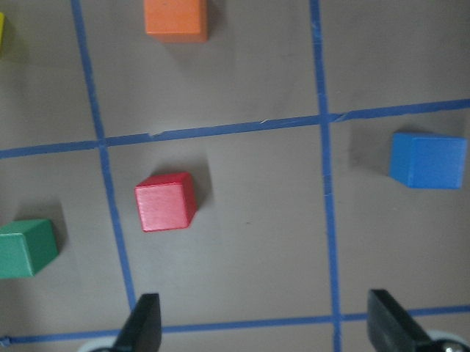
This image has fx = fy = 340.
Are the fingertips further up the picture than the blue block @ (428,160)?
No.

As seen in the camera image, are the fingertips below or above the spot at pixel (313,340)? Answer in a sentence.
The fingertips appear above the spot at pixel (313,340) in the camera image.

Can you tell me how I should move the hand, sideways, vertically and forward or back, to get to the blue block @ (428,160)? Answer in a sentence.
Expressed in the hand's own frame, the displacement to the blue block @ (428,160) is 167 millimetres to the right, 58 millimetres up and 162 millimetres forward.

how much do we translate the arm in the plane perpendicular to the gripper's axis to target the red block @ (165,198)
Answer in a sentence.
In the wrist camera view, aligning the jaws with the red block @ (165,198) takes a move of 83 millimetres to the left and 20 millimetres up.

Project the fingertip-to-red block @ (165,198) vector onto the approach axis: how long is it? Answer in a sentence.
The along-axis distance from the fingertips to the red block @ (165,198) works out to 178 millimetres.

